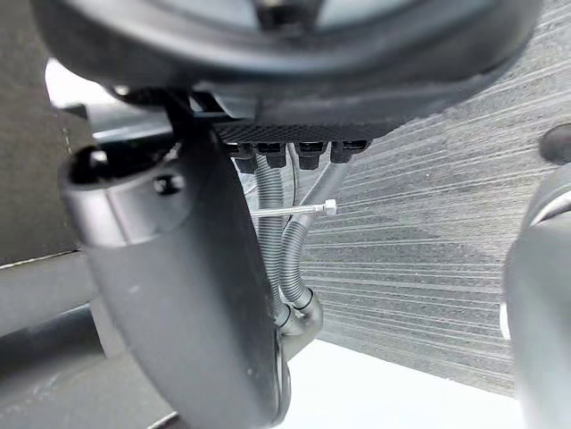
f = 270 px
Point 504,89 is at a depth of 504 millimetres.
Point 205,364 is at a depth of 63 millimetres.
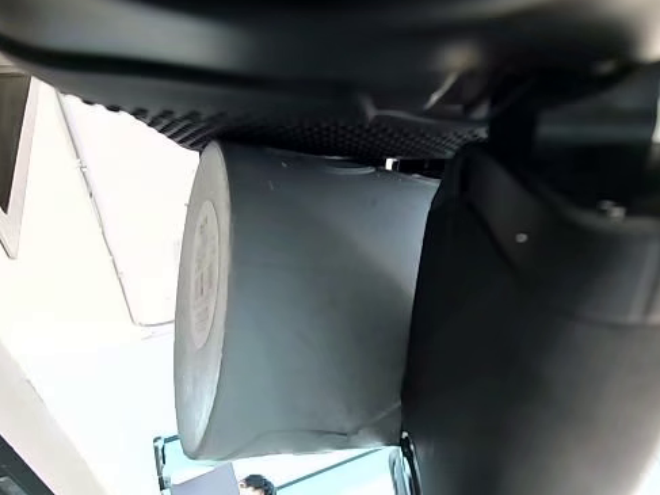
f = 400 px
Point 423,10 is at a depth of 44 millimetres.
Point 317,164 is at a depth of 80 millimetres.
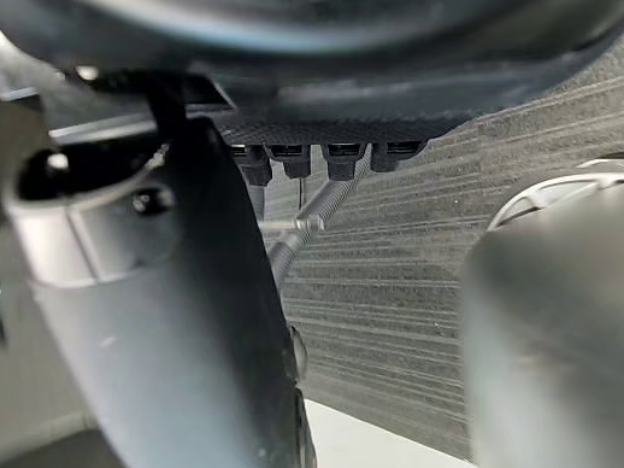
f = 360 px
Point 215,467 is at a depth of 64 millimetres.
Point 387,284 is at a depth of 826 millimetres.
